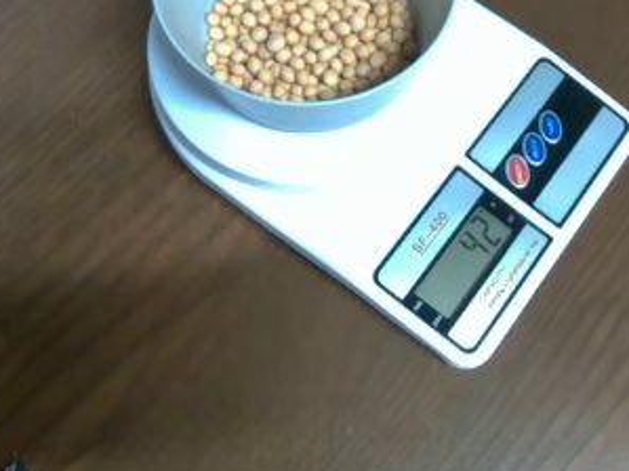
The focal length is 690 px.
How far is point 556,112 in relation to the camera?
32.1 centimetres

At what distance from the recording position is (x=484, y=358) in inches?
11.39

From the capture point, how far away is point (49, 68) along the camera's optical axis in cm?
36.1

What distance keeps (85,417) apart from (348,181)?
15.4 centimetres

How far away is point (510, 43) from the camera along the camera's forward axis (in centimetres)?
33.1

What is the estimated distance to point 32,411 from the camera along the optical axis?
30.3cm

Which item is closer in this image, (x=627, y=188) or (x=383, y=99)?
(x=383, y=99)

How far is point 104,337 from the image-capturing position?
31.3 cm

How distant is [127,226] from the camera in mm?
331

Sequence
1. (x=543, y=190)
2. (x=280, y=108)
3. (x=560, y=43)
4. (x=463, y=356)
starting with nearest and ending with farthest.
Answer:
(x=280, y=108) < (x=463, y=356) < (x=543, y=190) < (x=560, y=43)

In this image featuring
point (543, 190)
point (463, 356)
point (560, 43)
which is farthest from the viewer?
point (560, 43)

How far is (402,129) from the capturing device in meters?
0.31

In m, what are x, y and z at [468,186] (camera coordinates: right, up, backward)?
(0.070, 0.022, -0.309)

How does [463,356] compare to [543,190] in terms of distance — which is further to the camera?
[543,190]

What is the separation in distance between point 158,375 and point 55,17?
19.6cm

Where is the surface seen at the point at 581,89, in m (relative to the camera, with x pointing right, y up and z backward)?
(0.130, 0.071, -0.325)

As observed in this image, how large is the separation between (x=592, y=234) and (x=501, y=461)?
0.12 m

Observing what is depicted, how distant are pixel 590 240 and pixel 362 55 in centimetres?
13.9

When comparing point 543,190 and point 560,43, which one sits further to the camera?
point 560,43

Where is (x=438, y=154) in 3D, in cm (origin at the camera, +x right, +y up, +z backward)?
(5.7, 3.7, -31.2)

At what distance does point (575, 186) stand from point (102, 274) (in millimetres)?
223

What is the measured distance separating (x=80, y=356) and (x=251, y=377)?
0.250ft

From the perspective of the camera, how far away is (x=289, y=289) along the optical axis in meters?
0.32
